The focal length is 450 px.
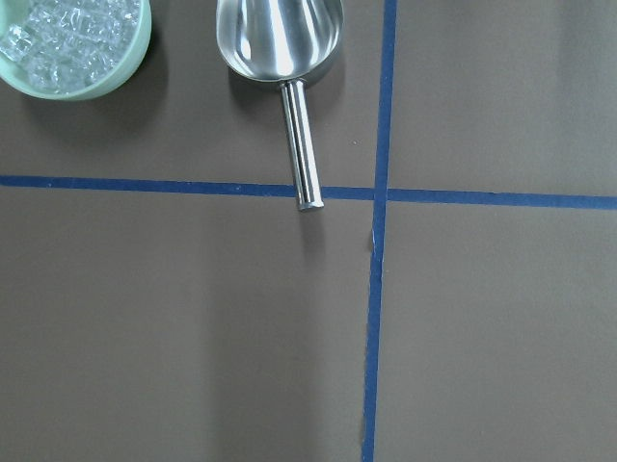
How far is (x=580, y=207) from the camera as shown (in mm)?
347

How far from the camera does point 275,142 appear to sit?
0.37m

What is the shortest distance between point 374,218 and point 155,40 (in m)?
0.24

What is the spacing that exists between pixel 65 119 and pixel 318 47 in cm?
23.0

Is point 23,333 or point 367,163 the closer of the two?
point 367,163

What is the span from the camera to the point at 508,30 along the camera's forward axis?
0.35 m

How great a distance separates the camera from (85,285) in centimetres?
38.9

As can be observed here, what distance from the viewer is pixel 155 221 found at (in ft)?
1.25

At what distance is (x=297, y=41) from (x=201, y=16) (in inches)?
3.67

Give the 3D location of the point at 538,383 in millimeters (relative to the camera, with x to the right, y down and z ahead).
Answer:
(180, 121, 349)

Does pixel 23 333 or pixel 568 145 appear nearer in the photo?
pixel 568 145

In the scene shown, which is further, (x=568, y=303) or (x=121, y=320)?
(x=121, y=320)

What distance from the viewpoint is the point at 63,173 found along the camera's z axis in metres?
0.39

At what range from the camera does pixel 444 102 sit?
0.36 m

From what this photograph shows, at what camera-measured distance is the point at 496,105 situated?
353mm

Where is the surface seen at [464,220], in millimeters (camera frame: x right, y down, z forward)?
(123, -7, 356)

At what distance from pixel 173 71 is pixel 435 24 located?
22.1 cm

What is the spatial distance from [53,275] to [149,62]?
8.07 inches

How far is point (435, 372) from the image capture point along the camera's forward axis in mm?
357

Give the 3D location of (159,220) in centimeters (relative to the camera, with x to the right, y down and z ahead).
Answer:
(-12.9, -0.7, 38.2)

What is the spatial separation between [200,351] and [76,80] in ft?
0.79
